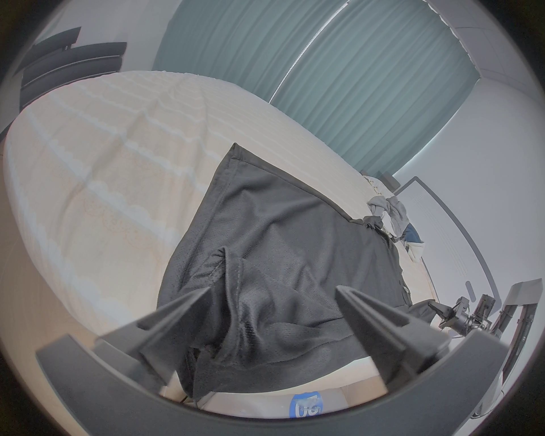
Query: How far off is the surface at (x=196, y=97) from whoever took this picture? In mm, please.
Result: Somewhere near 326 mm.
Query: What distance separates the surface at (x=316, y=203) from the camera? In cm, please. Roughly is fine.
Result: Roughly 29 cm.
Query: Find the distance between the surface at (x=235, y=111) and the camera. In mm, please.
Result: Around 409 mm.
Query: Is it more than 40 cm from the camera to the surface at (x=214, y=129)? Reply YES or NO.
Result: NO
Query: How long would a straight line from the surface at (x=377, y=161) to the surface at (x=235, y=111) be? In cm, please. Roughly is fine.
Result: Estimated: 182 cm.
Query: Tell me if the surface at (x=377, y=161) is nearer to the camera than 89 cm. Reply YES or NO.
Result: NO
